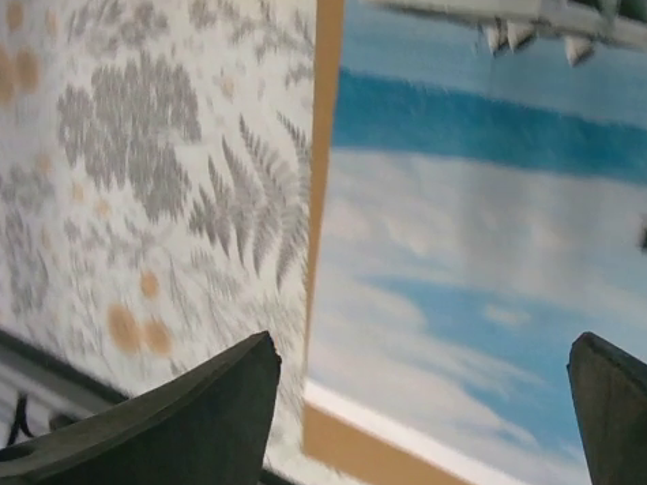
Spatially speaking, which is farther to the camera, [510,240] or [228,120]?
[228,120]

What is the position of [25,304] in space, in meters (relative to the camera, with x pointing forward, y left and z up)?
(0.557, 0.254, -0.055)

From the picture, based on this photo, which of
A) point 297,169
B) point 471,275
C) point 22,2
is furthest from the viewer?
point 22,2

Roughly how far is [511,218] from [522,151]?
3.0cm

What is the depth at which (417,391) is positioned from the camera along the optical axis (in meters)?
0.302

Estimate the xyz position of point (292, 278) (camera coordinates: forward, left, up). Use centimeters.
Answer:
(34.9, 1.6, -2.1)

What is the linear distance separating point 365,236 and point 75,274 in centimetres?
28.6

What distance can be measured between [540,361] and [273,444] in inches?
7.94

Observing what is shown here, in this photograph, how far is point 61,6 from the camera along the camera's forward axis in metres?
0.437

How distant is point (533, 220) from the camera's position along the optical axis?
24.6 cm

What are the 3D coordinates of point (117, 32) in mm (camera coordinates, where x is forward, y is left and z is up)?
(405, 126, 132)

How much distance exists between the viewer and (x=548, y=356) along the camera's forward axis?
251 mm

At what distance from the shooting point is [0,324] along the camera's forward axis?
23.44 inches

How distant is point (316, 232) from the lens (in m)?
0.326

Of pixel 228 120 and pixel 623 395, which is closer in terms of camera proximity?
pixel 623 395

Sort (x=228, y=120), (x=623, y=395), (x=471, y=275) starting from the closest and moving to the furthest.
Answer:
(x=623, y=395), (x=471, y=275), (x=228, y=120)

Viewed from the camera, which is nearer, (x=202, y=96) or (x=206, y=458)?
(x=206, y=458)

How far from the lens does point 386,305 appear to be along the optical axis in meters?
0.305

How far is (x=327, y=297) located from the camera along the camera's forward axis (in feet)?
1.081

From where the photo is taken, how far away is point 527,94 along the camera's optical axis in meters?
0.238

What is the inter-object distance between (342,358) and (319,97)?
14.1cm

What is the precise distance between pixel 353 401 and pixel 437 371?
0.205 feet

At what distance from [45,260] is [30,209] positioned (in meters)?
0.043
